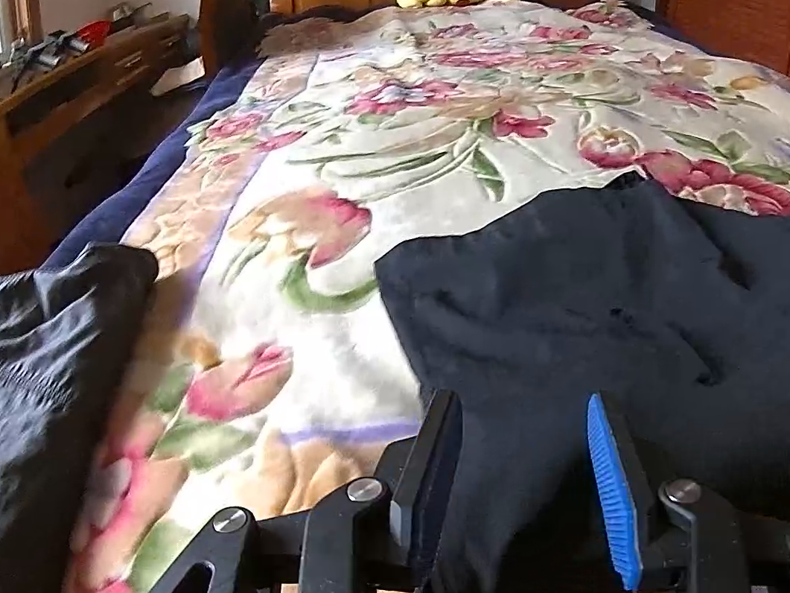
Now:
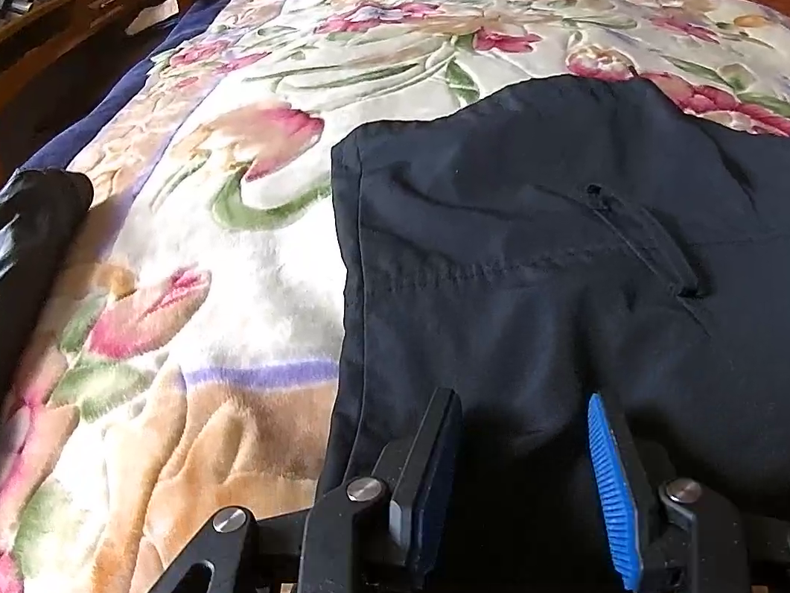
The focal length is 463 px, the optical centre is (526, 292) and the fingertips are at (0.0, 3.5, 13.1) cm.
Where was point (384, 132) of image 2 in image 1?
[425, 252]
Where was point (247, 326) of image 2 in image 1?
[335, 394]
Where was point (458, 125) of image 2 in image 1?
[491, 249]
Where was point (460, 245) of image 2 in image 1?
[504, 356]
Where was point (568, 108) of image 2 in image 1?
[587, 226]
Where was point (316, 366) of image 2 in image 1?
[398, 426]
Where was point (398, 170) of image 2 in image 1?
[443, 294]
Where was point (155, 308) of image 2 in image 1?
[246, 378]
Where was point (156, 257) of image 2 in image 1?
[236, 332]
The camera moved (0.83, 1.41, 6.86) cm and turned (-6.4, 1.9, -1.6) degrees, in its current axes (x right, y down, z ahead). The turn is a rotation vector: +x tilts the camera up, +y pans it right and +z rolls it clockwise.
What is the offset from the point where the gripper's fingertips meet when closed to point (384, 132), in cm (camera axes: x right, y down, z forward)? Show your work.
Match in image 1: (425, 252)
Lens distortion: too large to triangulate
Estimated depth ≈ 26.6 cm
Right of the camera ≈ -8.8 cm
Down from the camera ≈ -9.9 cm
Offset = (right, down, depth) - fingertips = (-8.8, -9.9, 26.6) - (0.0, 3.5, 13.1) = (-8.8, -13.4, 13.5) cm
Between the fingers? no
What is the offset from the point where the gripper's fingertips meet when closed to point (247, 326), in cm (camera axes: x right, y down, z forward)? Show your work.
Match in image 1: (335, 394)
Lens distortion: too large to triangulate
Estimated depth ≈ 19.4 cm
Right of the camera ≈ -13.5 cm
Down from the camera ≈ 1.7 cm
Offset = (right, down, depth) - fingertips = (-13.5, 1.7, 19.4) - (0.0, 3.5, 13.1) = (-13.5, -1.8, 6.3) cm
Between the fingers? no
